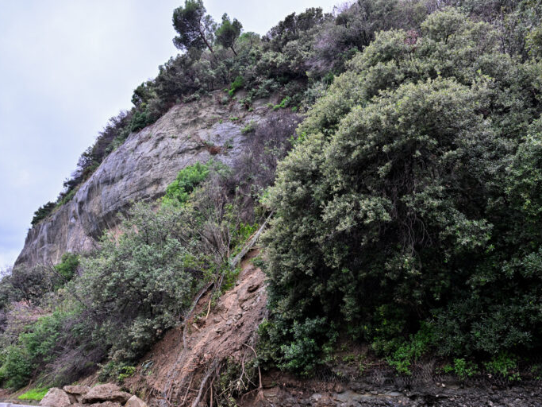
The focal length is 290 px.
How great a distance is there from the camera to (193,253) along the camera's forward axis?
38.2 ft

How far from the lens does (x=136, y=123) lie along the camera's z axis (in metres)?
28.0

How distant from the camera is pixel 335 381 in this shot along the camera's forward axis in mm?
5630

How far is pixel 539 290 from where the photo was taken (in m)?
4.17

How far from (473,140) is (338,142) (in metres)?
2.50

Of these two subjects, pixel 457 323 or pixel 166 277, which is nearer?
pixel 457 323

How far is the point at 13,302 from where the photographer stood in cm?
2250

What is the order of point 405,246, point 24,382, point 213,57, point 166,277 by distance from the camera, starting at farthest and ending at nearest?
point 213,57 > point 24,382 > point 166,277 > point 405,246

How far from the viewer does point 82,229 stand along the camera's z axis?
26538mm

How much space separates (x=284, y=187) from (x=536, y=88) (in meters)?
5.87

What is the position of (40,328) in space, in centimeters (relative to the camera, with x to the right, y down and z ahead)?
(-1046, 569, 1370)

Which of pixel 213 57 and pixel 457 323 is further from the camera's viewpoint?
pixel 213 57

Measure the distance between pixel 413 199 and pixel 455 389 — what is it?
3.07 meters

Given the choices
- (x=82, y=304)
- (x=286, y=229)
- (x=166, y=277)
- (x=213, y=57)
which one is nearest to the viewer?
(x=286, y=229)

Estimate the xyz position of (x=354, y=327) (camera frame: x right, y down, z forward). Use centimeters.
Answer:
(172, 256, 591)

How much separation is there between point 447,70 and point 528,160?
446 centimetres

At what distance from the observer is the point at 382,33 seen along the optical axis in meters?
8.92

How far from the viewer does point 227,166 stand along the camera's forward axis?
1774cm

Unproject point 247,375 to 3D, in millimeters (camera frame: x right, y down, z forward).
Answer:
(-530, 3891, 6604)

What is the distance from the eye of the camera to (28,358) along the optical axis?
14119 millimetres

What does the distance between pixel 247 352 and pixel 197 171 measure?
13408 mm

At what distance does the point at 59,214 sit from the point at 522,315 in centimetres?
3739
